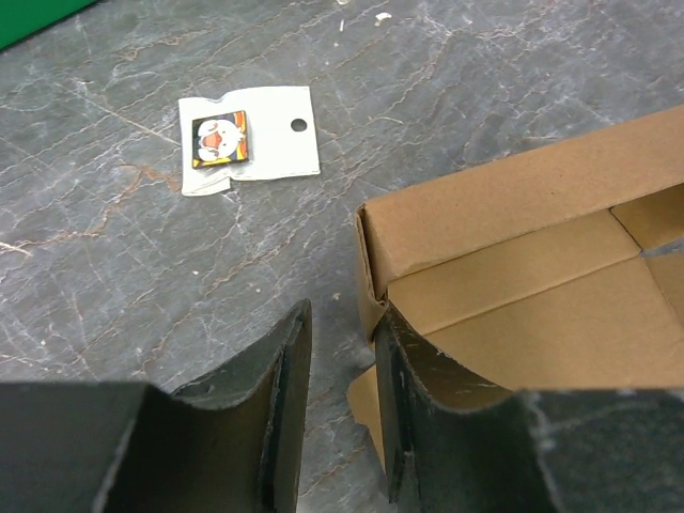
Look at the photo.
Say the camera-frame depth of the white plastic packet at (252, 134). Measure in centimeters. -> 19.5
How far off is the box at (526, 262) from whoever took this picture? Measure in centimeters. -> 18.2
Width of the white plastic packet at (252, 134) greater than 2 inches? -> Yes
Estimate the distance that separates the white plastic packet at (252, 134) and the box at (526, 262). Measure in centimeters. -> 13.6
